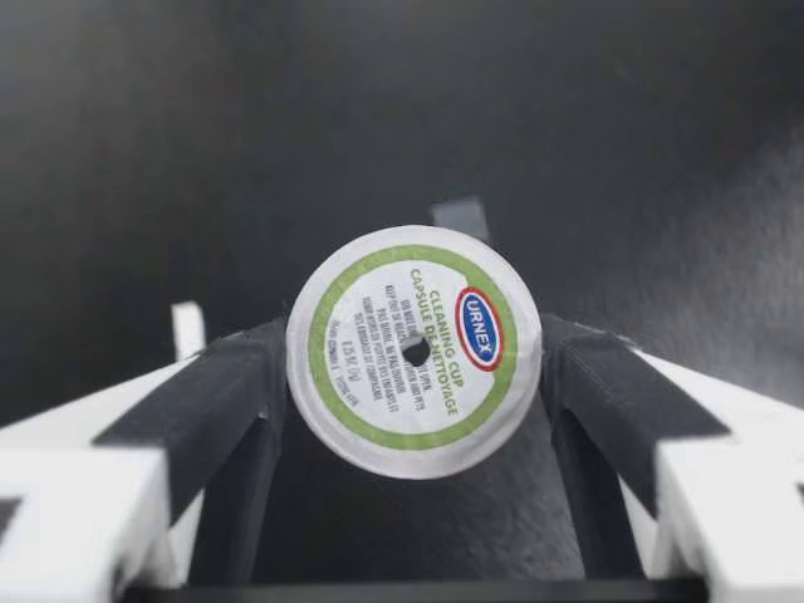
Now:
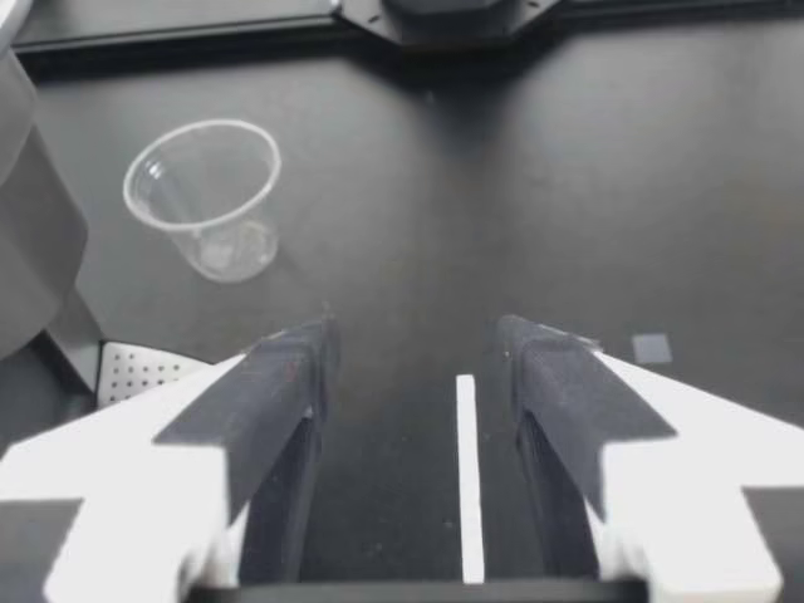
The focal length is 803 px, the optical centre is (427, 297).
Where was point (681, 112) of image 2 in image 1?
out of view
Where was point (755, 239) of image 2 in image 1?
[619, 38]
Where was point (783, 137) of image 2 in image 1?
out of view
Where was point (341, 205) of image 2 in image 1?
out of view
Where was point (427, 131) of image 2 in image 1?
out of view
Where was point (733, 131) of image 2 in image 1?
out of view
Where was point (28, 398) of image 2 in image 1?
out of view
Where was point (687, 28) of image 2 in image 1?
out of view
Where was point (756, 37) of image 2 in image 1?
out of view
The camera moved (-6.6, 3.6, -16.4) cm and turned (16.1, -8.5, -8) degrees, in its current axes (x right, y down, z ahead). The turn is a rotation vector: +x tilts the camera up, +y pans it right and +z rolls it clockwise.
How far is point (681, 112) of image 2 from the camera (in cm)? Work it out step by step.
Same point in image 1: out of view, so can't triangulate
Depth by eye ≈ 55.2 cm
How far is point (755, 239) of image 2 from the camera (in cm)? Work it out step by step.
Same point in image 1: (619, 38)
Lens distortion: small
With the camera's turn undone = (619, 38) rotated by (-16.1, 8.5, 8) degrees = (758, 302)
Shift in y = 302 − 239 = 63 px
Pixels from centre = 302 − 297 = 5 px
Depth = (focal length × move down − pixels from centre × move ahead) / shift = (803 × 3.6 − 5 × (-16.4)) / 63 = (2890.8 − (-82)) / 63 = 2972.8 / 63 = 47.2 cm
